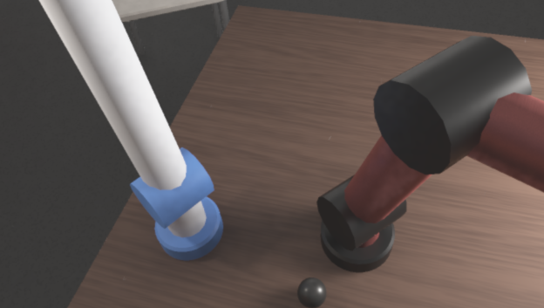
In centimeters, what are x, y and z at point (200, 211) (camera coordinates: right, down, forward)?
(-9.8, 7.9, 61.4)

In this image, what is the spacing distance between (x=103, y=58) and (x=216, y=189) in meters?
0.348

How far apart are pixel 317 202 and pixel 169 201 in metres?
0.187

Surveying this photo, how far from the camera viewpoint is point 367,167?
1.467 feet

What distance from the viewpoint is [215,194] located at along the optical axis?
71.3cm

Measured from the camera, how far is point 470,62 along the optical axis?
30.9cm

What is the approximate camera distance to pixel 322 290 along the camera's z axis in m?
0.571

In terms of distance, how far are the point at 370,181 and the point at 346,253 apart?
183mm

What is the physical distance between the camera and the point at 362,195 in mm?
482

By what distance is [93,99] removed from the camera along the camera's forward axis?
1944mm

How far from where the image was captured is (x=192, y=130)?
0.801 meters

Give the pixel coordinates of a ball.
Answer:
[311, 292]

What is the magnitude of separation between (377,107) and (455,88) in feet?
0.216

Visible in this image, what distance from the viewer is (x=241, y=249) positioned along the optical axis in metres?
0.650

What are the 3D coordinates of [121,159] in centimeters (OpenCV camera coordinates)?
(-57.8, 1.9, 172.7)

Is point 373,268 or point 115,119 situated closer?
point 115,119
